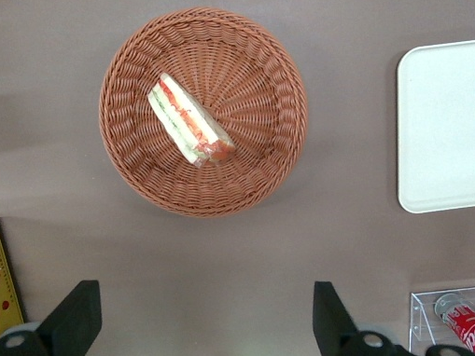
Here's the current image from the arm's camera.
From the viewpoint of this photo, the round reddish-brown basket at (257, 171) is 56.0 centimetres away.
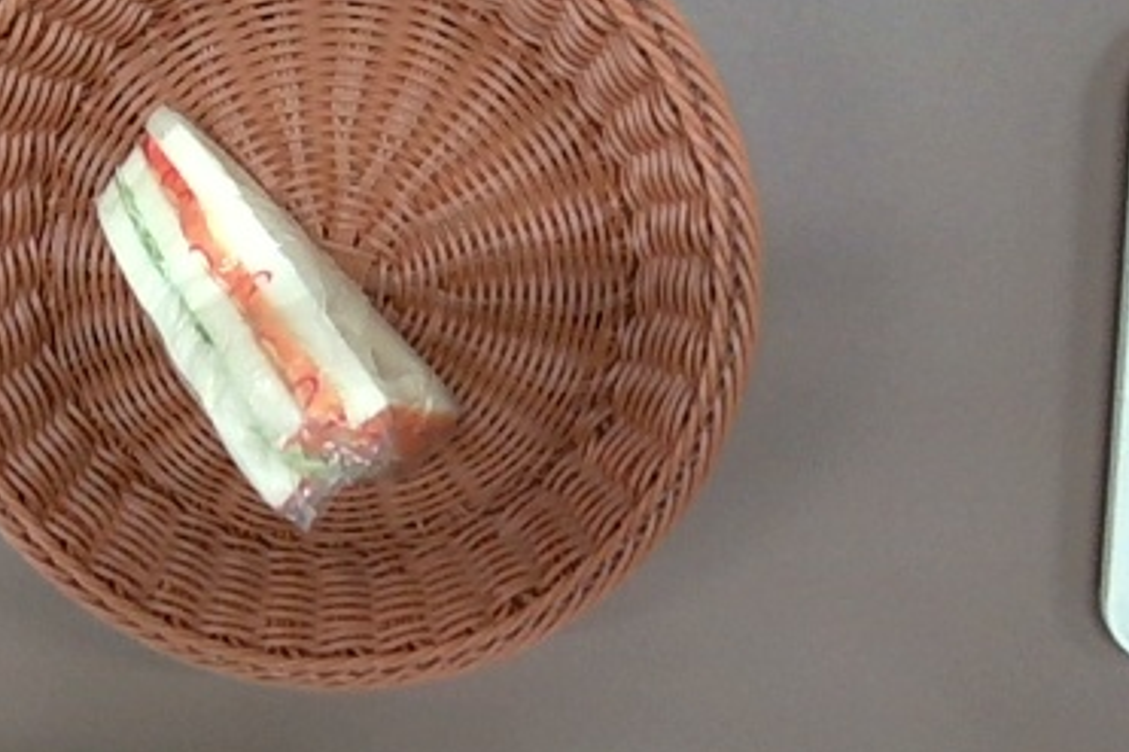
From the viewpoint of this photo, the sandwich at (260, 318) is 35.6 centimetres away.
